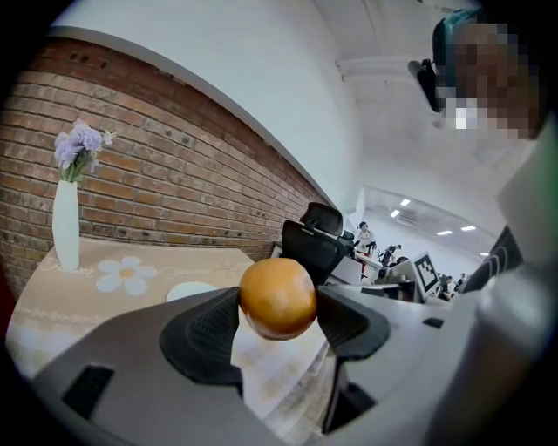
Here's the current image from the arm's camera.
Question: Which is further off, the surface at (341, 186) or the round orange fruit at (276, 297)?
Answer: the surface at (341, 186)

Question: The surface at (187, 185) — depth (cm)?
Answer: 55.9 cm

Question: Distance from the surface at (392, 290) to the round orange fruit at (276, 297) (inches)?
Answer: 7.7 in

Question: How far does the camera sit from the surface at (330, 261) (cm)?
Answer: 81.8 cm

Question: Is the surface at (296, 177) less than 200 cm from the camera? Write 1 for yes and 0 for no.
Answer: 1

